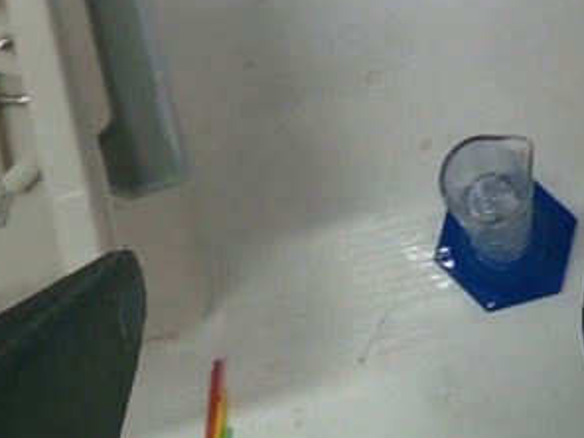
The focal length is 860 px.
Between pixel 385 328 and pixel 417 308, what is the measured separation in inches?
0.60

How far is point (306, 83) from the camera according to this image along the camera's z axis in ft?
1.212

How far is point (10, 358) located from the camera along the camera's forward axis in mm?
99

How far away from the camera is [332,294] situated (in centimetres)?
35.6

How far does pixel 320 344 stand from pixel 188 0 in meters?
0.164

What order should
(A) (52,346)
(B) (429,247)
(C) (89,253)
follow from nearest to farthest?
1. (A) (52,346)
2. (C) (89,253)
3. (B) (429,247)

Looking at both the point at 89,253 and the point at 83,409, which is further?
the point at 89,253

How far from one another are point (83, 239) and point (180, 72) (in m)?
0.174

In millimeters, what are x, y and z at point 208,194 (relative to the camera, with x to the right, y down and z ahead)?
(-35, -11, 375)

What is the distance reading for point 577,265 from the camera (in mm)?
330

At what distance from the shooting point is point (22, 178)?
1.284 ft

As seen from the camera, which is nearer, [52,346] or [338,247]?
[52,346]

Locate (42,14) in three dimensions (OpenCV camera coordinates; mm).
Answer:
(-68, -56, 239)

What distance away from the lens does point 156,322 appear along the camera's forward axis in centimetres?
35.9

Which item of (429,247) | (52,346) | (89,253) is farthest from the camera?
(429,247)

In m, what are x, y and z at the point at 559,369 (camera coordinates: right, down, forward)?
(0.104, 0.059, 0.328)

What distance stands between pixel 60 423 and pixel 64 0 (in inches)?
6.74

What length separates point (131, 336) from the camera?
14.5 centimetres

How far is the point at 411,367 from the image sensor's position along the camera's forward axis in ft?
1.129

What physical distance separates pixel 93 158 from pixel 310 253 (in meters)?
0.142

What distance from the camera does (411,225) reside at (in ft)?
1.149

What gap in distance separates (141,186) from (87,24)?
0.051 metres

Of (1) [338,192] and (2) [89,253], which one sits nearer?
(2) [89,253]
